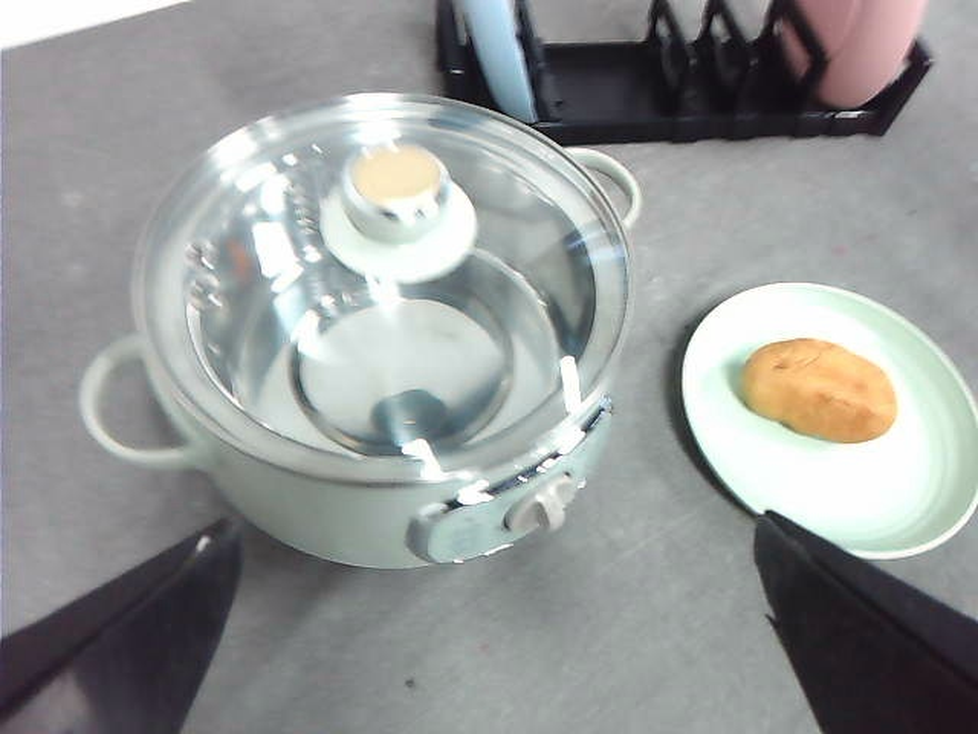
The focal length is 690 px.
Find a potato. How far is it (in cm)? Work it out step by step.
Pixel: (813, 386)
Edge pixels: (806, 433), (835, 344)
Size in pixels = sqrt((835 - 806)^2 + (433 - 344)^2) = 94 px
Real size ≈ 6.1 cm
Distance from the camera = focal length * real size / size in pixels = 690 * 6.1 / 94 = 44.8 cm
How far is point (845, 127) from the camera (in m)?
0.64
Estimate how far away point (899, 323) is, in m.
0.51
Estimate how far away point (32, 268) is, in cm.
49.6
